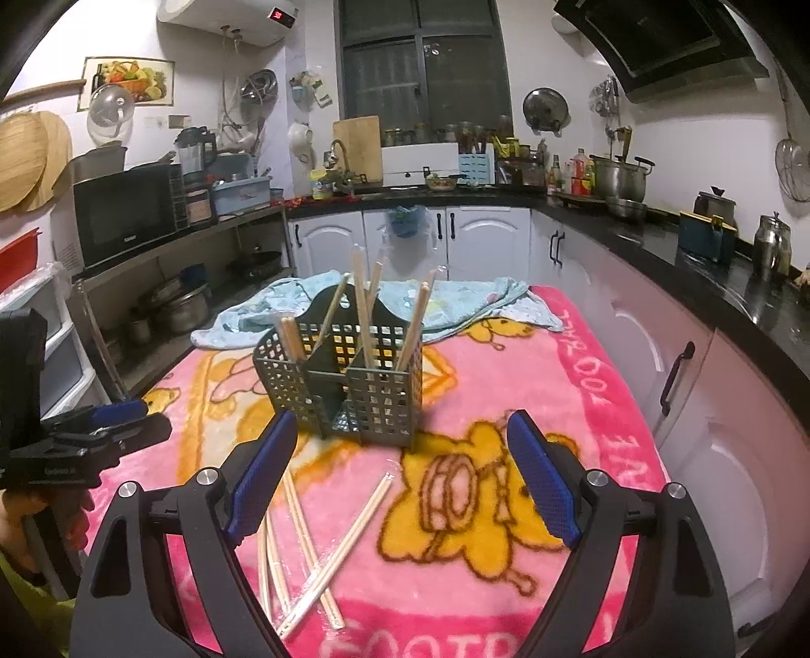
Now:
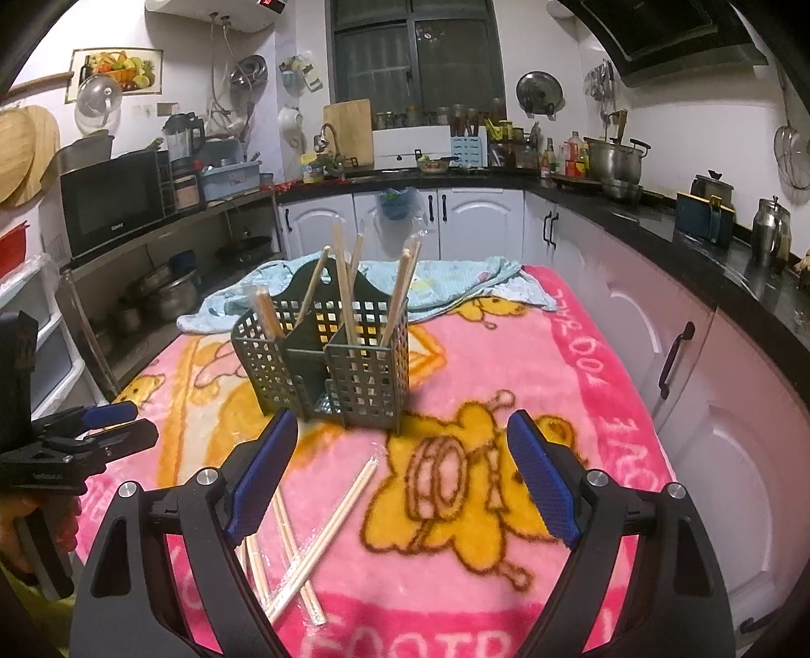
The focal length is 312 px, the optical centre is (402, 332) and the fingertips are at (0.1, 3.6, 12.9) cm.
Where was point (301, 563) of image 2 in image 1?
[322, 571]
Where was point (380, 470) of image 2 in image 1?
[395, 485]
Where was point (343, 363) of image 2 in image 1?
[362, 385]
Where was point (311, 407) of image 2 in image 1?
[328, 425]
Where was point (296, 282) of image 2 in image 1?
[315, 306]
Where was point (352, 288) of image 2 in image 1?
[370, 313]
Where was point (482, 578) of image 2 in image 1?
[491, 584]
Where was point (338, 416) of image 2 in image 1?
[354, 434]
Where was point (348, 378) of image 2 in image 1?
[366, 399]
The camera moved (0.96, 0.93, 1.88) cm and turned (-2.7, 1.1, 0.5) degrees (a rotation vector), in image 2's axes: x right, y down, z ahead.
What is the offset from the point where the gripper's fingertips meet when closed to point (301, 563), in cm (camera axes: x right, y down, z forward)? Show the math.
Same point in image 1: (322, 571)
Lens distortion: too large to triangulate
Estimated depth ≈ 18.5 cm
Right of the camera ≈ -7.9 cm
Down from the camera ≈ 18.0 cm
From the fingertips = (right, down, depth) − fingertips = (-7.9, 18.0, 18.5) − (0.1, 3.6, 12.9) = (-8.0, 14.4, 5.6) cm
Would closing now pinch that exact spot? no
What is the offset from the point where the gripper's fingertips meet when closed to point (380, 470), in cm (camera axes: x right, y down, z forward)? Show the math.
Same point in image 1: (395, 485)
Lens distortion: too large to triangulate
Estimated depth ≈ 27.4 cm
Right of the camera ≈ -2.1 cm
Down from the camera ≈ 13.1 cm
From the fingertips = (right, down, depth) − fingertips = (-2.1, 13.1, 27.4) − (0.1, 3.6, 12.9) = (-2.2, 9.5, 14.5) cm
Would closing now pinch that exact spot? no
